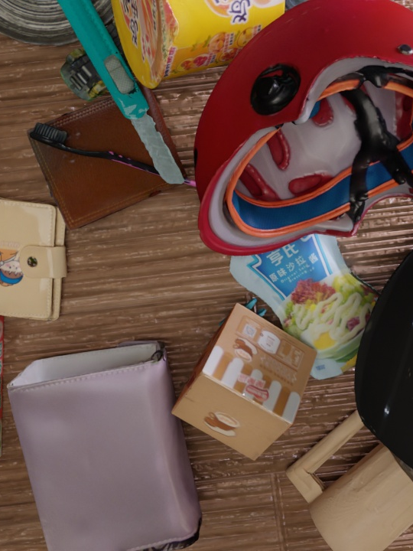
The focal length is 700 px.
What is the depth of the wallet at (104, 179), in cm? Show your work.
Opposite edges: (46, 182), (168, 129)
True size ≈ 12.3 cm
Size in pixels = √((168 − 46)² + (182 − 129)²) = 133 px
Depth = focal length × true size / size in pixels = 700 × 12.3 / 133 = 64.7 cm
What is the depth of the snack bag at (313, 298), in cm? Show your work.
Opposite edges: (247, 255), (341, 374)
True size ≈ 14.7 cm
Size in pixels = √((341 − 247)² + (374 − 255)²) = 152 px
Depth = focal length × true size / size in pixels = 700 × 14.7 / 152 = 67.7 cm
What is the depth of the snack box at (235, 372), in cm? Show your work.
Opposite edges: (278, 327), (214, 439)
True size ≈ 12.0 cm
Size in pixels = √((278 − 214)² + (439 − 327)²) = 129 px
Depth = focal length × true size / size in pixels = 700 × 12.0 / 129 = 65.1 cm
